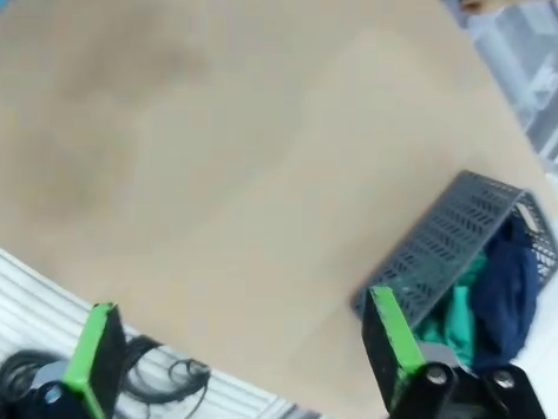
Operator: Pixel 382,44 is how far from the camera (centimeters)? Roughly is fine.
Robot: Maybe 50 centimeters.
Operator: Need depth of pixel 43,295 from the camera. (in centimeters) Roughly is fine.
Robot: I'd estimate 62 centimeters.
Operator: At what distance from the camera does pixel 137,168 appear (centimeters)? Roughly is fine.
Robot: Estimated at 46 centimeters.
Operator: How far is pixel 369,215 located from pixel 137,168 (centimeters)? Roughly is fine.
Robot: It comes to 31 centimeters.
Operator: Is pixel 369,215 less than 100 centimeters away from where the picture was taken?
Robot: Yes.
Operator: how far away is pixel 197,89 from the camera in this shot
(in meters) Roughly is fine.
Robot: The camera is 0.45 meters from pixel 197,89.
